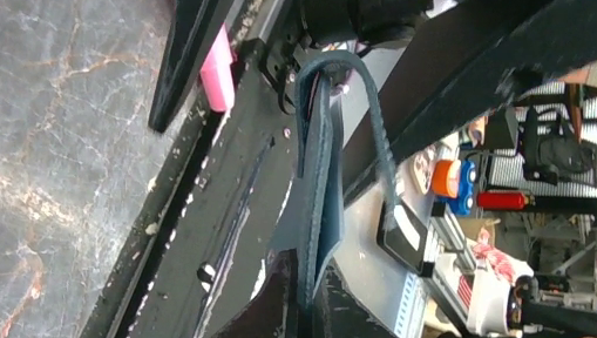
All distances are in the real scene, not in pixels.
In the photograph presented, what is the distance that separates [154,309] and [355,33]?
31.7cm

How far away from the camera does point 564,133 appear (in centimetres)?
371.7

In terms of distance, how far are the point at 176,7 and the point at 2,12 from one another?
0.219 meters

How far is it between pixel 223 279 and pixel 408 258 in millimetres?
415

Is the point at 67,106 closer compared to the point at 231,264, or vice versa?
the point at 67,106

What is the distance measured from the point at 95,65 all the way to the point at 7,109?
0.067 meters

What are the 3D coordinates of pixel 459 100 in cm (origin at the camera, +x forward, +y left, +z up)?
(12.7, -4.0, 1.7)

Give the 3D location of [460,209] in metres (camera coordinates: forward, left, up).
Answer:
(0.882, -0.284, -0.071)

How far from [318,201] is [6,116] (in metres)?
0.255

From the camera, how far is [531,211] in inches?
161.87

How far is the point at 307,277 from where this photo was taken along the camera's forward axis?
0.108m

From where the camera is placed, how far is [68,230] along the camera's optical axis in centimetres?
32.4

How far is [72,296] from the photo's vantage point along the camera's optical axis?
0.326 m

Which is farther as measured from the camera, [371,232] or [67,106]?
[371,232]

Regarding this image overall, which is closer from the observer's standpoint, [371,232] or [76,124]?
[76,124]

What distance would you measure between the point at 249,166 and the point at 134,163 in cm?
12.6

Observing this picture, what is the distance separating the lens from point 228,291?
0.443 m

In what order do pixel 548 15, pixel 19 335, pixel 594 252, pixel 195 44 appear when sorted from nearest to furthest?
pixel 548 15 → pixel 195 44 → pixel 19 335 → pixel 594 252

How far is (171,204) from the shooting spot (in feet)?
1.317

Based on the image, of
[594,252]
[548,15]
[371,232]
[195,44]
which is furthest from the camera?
[594,252]

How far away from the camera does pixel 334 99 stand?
0.414 feet

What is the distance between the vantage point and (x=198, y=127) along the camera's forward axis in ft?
1.382

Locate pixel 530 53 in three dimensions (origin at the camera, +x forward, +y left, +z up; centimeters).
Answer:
(11.2, -5.1, 2.6)
